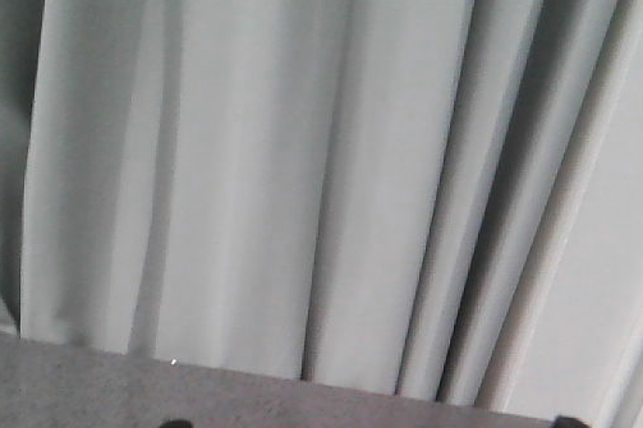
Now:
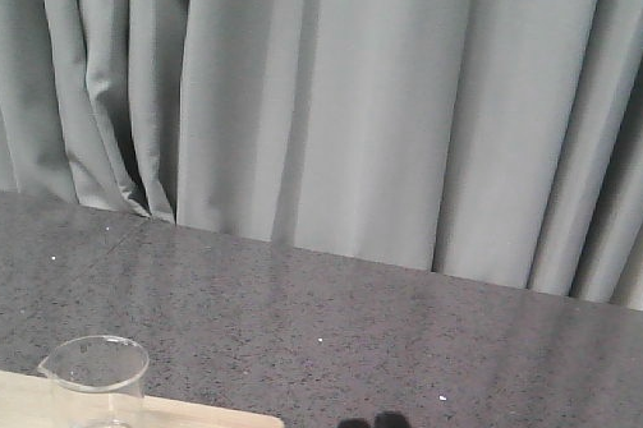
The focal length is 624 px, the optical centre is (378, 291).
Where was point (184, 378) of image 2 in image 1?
out of view
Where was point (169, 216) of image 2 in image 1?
[10, 328]
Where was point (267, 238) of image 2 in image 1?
[123, 349]
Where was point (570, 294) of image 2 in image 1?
[437, 398]
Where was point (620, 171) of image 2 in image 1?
[479, 283]
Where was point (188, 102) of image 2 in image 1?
[33, 214]
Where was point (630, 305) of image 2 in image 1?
[493, 408]
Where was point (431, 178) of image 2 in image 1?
[298, 289]
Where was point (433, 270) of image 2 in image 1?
[302, 378]
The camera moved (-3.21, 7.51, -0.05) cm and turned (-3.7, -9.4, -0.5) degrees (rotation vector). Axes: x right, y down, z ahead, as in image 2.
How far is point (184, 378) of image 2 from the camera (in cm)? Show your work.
Same point in image 1: out of view, so can't triangulate
Depth ≈ 45.5 cm
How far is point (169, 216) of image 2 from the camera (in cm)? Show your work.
Same point in image 1: (10, 328)
Lens distortion: small
Without the rotation = (10, 328) rotated by (3.7, 9.4, 0.5) degrees = (137, 284)
Disparity in y = 284 - 216 = 68 px
Pixels from centre = 284 - 291 = -7 px
Depth = (focal length · move down - pixels from centre · move ahead) / disparity = (624 · 7.51 - (-7) · (-0.05)) / 68 = (4686.24 - 0.35) / 68 = 4685.89 / 68 = 68.9 cm
